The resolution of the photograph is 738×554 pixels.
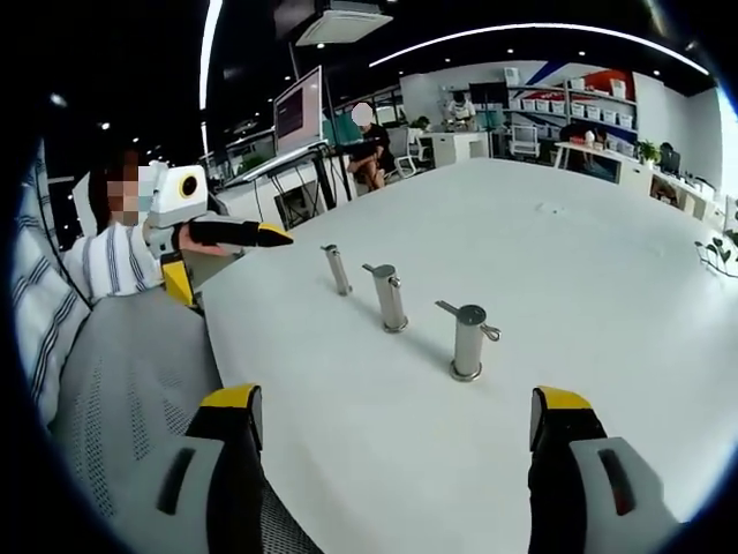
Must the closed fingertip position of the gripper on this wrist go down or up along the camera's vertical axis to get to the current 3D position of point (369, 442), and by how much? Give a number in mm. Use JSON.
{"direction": "down", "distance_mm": 51}

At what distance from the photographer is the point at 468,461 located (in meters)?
0.12

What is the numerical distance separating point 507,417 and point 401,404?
81mm

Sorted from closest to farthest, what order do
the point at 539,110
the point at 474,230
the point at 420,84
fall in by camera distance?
the point at 474,230 → the point at 539,110 → the point at 420,84

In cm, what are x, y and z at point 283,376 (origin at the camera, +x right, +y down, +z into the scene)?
(-9.7, 9.0, 20.6)

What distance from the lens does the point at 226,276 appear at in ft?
1.35

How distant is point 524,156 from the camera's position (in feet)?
11.29

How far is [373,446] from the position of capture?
0.14 meters

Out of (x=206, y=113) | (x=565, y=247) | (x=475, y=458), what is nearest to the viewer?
(x=475, y=458)

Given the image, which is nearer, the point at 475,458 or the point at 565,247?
the point at 475,458

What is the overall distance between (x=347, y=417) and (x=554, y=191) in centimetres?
67.9

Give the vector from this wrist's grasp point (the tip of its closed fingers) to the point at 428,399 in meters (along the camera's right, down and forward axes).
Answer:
(0.029, 0.027, 0.042)

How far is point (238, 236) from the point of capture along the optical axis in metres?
0.24

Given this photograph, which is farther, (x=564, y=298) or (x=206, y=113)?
(x=206, y=113)

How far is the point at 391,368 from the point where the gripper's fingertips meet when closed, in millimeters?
73

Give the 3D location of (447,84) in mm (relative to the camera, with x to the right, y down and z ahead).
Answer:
(1440, -4516, 4098)

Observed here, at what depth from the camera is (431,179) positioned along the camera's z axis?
0.69 metres

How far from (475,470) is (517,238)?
322mm

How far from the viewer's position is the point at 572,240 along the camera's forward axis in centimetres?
30.2

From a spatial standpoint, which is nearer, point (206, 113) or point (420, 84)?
point (206, 113)

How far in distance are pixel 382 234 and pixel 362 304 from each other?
0.18 metres

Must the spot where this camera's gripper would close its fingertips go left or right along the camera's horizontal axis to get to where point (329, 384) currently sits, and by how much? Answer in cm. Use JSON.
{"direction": "left", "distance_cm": 5.2}

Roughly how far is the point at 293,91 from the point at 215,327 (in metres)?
0.75

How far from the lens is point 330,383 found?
0.19 metres

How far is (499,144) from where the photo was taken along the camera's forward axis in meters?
3.59

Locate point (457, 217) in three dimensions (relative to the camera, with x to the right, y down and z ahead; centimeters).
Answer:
(13.3, -11.9, 42.6)

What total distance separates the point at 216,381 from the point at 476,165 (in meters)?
1.00
